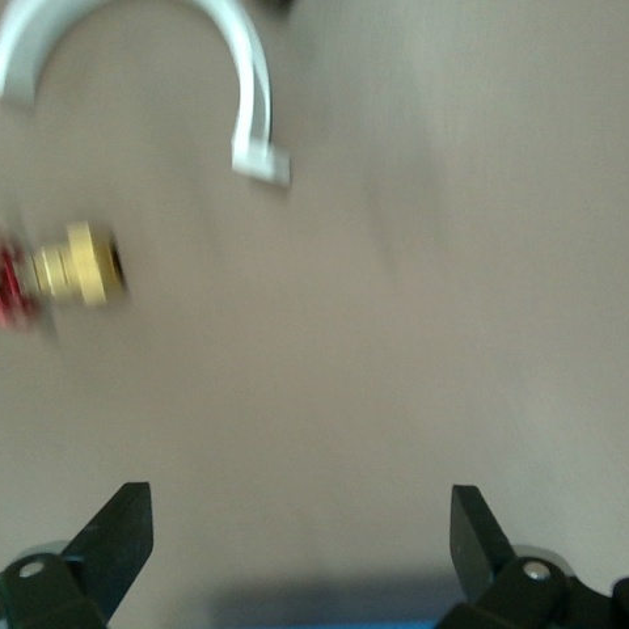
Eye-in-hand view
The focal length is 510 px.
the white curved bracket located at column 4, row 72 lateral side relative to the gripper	Left
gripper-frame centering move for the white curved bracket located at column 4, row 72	Left by 17.8 cm and up by 19.2 cm
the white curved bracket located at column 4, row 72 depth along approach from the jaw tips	14.1 cm
